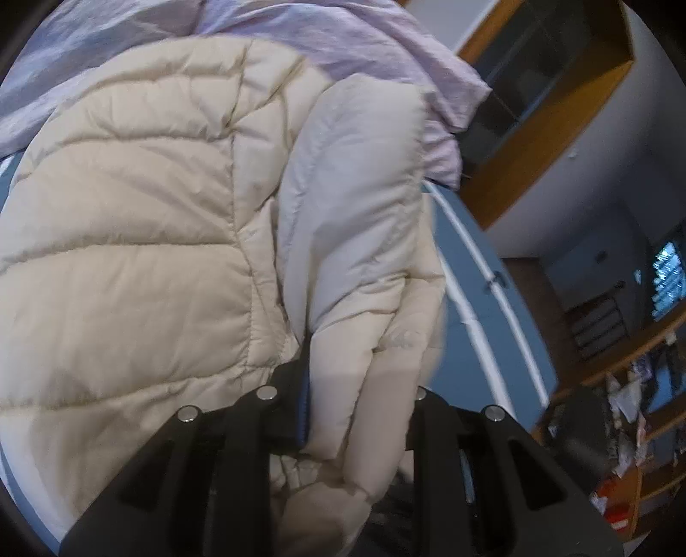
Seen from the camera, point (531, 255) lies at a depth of 246 cm.
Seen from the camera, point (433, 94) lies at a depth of 34 cm.
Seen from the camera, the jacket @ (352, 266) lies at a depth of 10 cm.
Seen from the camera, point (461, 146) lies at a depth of 122 cm.
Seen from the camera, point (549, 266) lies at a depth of 276 cm.
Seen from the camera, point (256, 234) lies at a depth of 14 cm.
